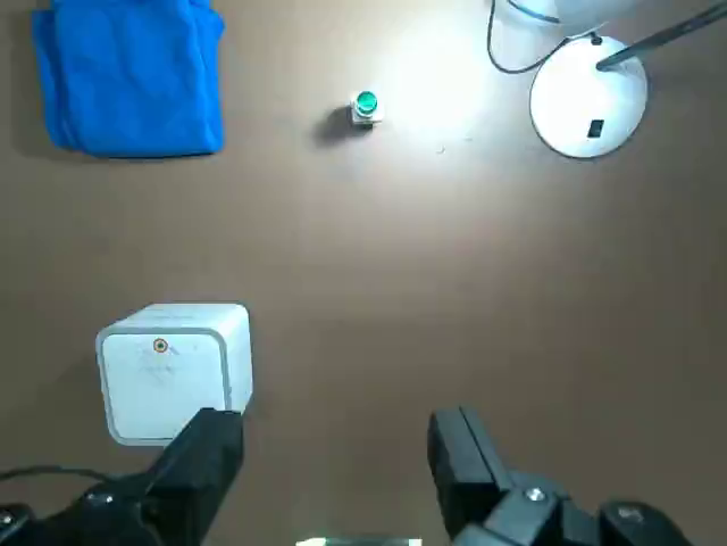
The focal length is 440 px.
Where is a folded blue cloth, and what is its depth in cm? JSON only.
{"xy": [126, 77], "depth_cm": 50.9}
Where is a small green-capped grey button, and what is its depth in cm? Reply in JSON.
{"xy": [365, 107], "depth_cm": 46.9}
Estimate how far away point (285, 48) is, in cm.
53.0
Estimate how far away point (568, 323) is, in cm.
60.7
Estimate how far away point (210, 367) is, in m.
0.50
